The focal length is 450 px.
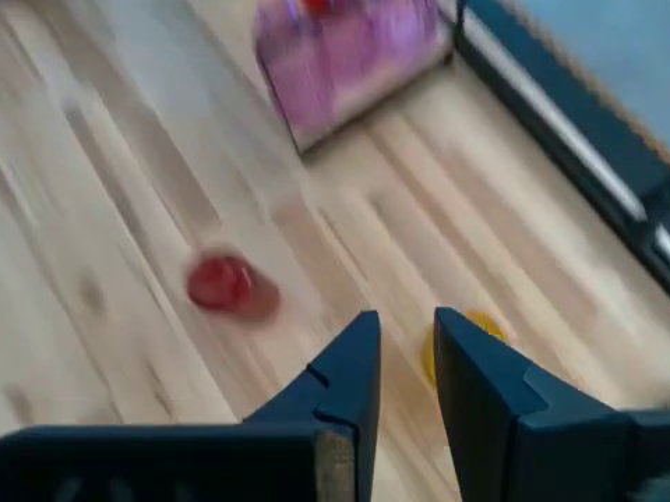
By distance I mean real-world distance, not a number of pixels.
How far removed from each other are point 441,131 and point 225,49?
0.247 meters

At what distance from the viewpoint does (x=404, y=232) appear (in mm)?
462

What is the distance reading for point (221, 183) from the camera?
49.6 cm

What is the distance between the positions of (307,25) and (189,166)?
0.723 feet

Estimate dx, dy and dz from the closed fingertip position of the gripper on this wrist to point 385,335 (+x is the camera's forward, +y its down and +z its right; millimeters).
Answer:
(330, 63, 32)

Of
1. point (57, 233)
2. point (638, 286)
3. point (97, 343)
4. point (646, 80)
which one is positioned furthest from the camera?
point (646, 80)

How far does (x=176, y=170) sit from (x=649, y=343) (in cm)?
51.1

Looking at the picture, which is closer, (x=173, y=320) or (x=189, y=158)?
(x=173, y=320)

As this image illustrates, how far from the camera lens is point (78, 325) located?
0.472 m

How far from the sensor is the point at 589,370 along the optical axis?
40.9 centimetres

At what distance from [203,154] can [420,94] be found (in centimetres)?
24.9

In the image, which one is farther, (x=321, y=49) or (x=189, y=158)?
(x=189, y=158)

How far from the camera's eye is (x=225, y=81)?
52.6cm

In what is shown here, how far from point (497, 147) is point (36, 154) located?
0.510 m

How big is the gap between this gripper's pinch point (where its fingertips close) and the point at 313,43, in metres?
0.323

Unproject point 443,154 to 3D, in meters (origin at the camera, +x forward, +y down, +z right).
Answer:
(0.478, -0.104, 0.116)

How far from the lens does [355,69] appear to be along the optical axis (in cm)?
43.8

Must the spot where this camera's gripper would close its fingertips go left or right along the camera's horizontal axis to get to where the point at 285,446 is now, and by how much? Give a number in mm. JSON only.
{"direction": "left", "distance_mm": 22}

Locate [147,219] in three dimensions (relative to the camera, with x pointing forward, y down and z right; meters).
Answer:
(0.494, -0.033, -0.198)

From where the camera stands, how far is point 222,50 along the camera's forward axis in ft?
1.760

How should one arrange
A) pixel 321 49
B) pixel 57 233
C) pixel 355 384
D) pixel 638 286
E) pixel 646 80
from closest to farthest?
1. pixel 355 384
2. pixel 321 49
3. pixel 638 286
4. pixel 57 233
5. pixel 646 80

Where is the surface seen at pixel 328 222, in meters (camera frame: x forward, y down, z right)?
(0.472, -0.030, -0.006)

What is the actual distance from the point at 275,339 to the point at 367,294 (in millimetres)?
100

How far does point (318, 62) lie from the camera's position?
1.289 ft

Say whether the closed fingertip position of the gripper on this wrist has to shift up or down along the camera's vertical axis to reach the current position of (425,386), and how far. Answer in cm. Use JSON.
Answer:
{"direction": "down", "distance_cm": 10.9}

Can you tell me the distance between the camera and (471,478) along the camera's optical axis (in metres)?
0.077

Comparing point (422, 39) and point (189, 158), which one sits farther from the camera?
point (189, 158)
